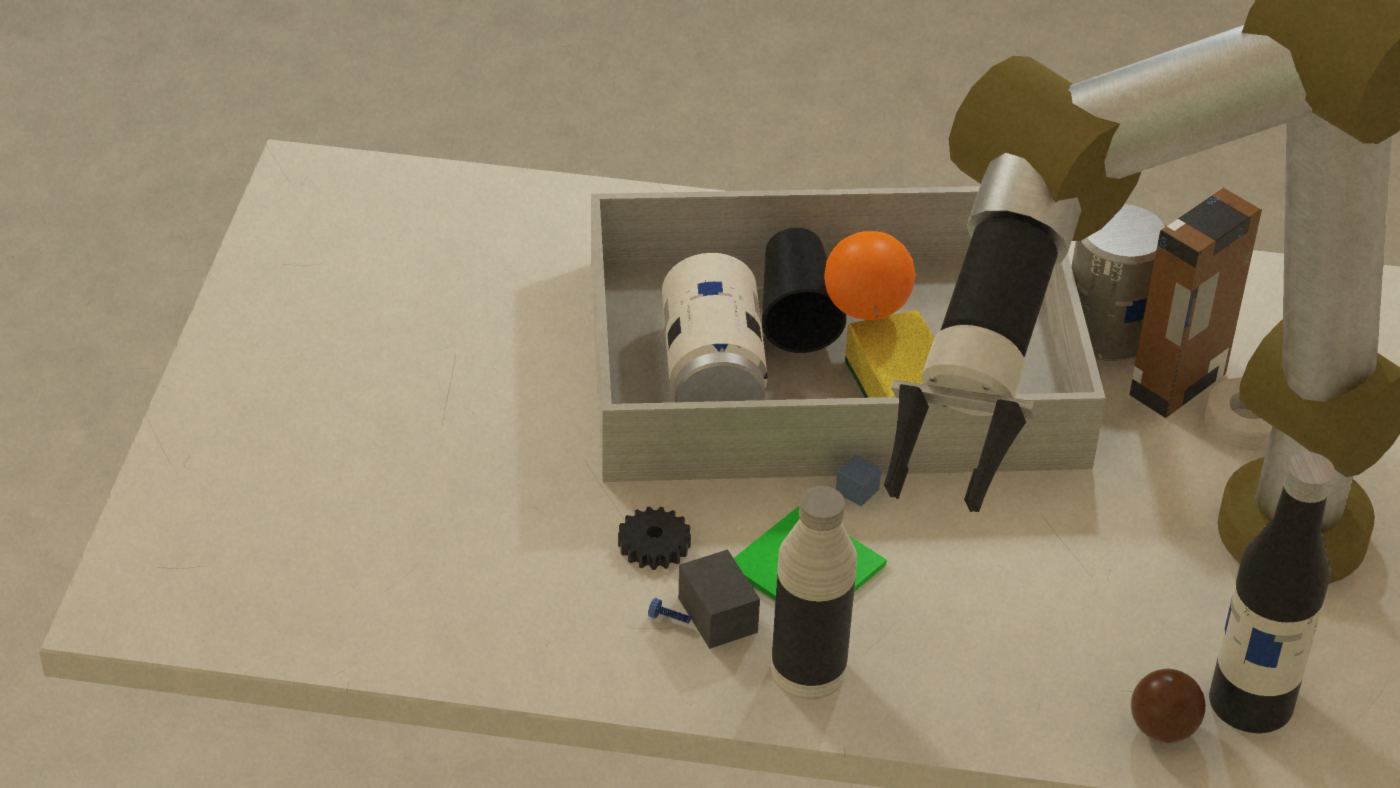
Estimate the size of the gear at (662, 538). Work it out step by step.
True size ≈ 5.3 cm
Opposite edges: (618, 538), (690, 538)
Apparent size = 690 - 618 = 72 px
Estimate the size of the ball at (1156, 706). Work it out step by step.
True size ≈ 5.0 cm
Opposite edges: (1131, 706), (1205, 706)
Apparent size = 1205 - 1131 = 74 px
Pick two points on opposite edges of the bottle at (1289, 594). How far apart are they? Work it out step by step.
True size ≈ 5.8 cm
Opposite edges: (1236, 581), (1323, 603)
Apparent size = √((1323 - 1236)² + (603 - 581)²) = 90 px
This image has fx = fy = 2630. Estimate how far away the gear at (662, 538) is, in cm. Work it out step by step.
Depth = focal length · true size / apparent size = 2630 · 5.3 / 72 = 193.6 cm
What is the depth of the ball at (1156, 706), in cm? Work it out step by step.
Depth = focal length · true size / apparent size = 2630 · 5.0 / 74 = 177.7 cm
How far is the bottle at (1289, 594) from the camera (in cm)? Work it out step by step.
Depth = focal length · true size / apparent size = 2630 · 5.8 / 90 = 169.5 cm
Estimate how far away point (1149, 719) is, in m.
1.81
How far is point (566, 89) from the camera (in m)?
3.65
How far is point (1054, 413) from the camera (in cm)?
199.1
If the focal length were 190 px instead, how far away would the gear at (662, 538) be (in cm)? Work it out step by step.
Depth = focal length · true size / apparent size = 190 · 5.3 / 72 = 14.0 cm
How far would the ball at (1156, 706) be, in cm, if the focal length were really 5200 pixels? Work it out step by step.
Depth = focal length · true size / apparent size = 5200 · 5.0 / 74 = 351.4 cm
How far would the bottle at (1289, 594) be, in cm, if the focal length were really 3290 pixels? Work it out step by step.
Depth = focal length · true size / apparent size = 3290 · 5.8 / 90 = 212.0 cm
